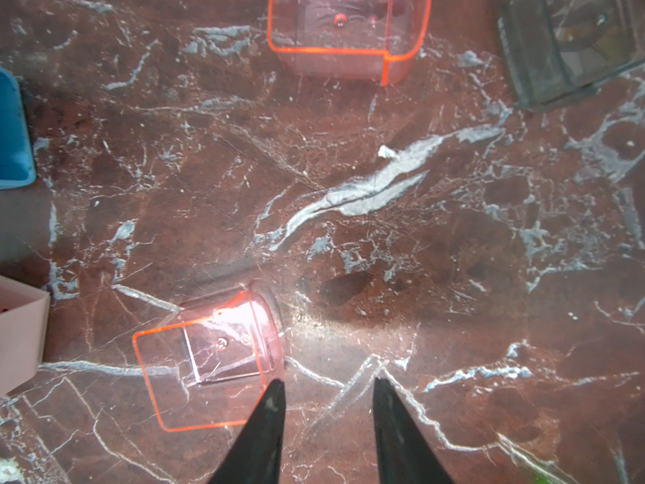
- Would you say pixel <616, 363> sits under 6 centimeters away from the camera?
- no
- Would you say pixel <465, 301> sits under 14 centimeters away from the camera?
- yes
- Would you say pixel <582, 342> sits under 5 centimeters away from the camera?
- no
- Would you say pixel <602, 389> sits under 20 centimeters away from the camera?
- yes
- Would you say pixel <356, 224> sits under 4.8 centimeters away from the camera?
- no
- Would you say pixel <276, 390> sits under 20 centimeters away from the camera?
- yes
